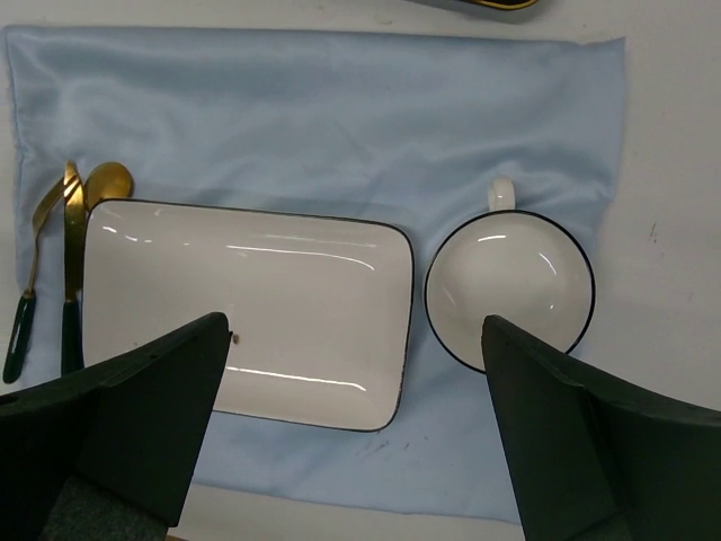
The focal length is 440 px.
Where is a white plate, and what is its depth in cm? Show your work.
Position in the image: (313, 292)
Endpoints: (84, 298), (408, 330)
Size in the image = √((408 − 84)² + (330 − 298)²) = 326 px
Physical size ≈ 25.0 cm
Depth = focal length × physical size / size in the image = 440 × 25.0 / 326 = 33.7 cm
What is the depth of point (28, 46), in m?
0.333
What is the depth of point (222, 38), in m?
0.326
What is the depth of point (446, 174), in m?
0.317
